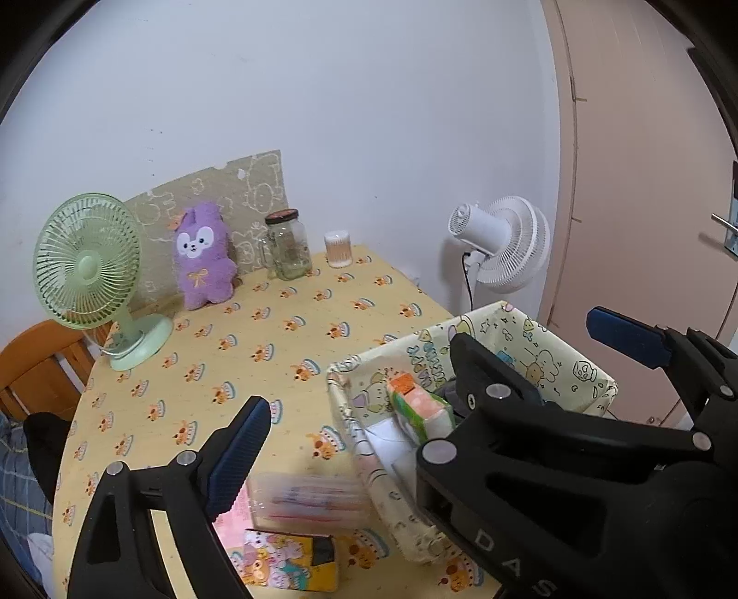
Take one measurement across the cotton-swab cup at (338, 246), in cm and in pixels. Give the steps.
True span ≈ 8.1 cm
Endpoints: (336, 231), (341, 267)
Span in the image = √((341 − 336)² + (267 − 231)²) = 36 px
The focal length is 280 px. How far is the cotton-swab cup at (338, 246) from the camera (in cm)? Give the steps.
Distance = focal length × true span / span in the image = 280 × 8.1 / 36 = 63.0 cm
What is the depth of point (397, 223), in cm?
76.2
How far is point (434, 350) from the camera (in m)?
0.26
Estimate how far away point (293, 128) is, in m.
0.52
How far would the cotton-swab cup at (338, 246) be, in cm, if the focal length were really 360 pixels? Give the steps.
Distance = focal length × true span / span in the image = 360 × 8.1 / 36 = 81.0 cm
